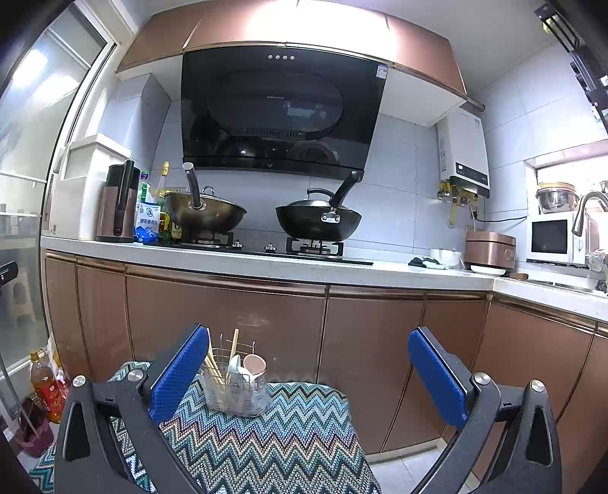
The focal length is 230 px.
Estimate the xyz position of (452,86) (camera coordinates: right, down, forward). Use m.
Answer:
(0.693, -0.838, 0.743)

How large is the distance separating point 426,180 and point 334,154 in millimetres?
595

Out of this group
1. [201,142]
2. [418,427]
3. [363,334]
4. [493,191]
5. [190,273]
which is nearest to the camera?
[190,273]

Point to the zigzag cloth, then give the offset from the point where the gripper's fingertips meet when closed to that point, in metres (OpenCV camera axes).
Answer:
(296, 437), offset (-0.026, 0.324, 0.244)

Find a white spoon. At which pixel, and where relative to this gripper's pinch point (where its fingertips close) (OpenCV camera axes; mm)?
(235, 366), offset (-145, 171, 276)

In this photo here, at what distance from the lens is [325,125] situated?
783mm

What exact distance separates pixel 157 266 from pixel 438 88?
52.19 inches

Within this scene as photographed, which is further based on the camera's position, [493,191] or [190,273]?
[493,191]

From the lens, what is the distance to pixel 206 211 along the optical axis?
703 mm

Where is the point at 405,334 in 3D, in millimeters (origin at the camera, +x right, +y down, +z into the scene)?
(279, 218, 615)

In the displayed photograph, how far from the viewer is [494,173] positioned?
110.5 cm

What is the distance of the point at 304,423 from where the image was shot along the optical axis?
414 millimetres

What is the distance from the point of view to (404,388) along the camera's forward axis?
63.5cm

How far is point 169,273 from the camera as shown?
52.9 cm

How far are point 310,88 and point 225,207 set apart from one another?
1.873ft

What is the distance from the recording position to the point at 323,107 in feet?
2.507

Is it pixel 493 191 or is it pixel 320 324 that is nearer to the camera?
pixel 320 324

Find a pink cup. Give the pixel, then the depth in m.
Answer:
(254, 367), 0.441 m

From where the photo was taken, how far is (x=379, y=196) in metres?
1.168

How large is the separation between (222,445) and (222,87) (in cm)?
113.8
